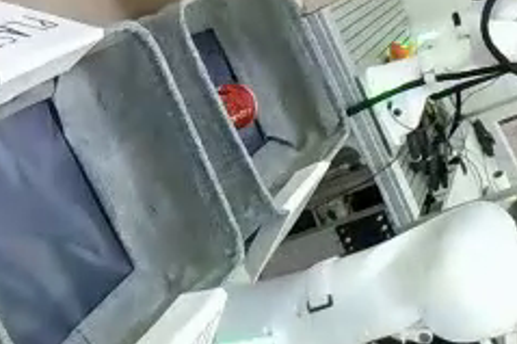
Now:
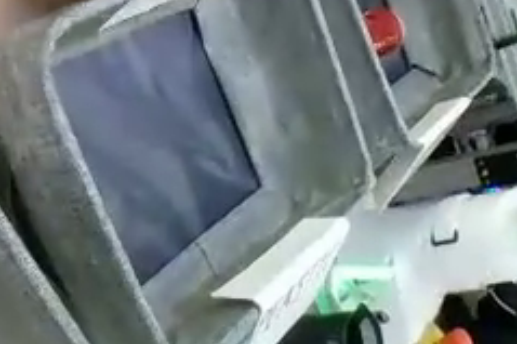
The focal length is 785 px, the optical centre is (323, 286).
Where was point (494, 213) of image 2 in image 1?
[364, 271]
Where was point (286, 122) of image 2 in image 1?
[153, 202]
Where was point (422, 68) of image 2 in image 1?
[278, 139]
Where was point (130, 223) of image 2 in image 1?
[11, 316]
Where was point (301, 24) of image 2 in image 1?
[158, 103]
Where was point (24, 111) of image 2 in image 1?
out of view
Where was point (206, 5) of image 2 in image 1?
[64, 93]
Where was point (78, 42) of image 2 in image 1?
out of view
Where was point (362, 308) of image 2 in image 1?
out of view
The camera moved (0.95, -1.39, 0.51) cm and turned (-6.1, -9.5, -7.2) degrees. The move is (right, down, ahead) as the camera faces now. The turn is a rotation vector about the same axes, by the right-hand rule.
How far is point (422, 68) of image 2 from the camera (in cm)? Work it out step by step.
Same point in image 1: (278, 139)
Lens distortion: too large to triangulate
Estimated depth ≈ 92.1 cm
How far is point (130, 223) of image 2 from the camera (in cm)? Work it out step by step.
Same point in image 1: (11, 316)
Lens distortion: too large to triangulate
Estimated depth ≈ 53.3 cm
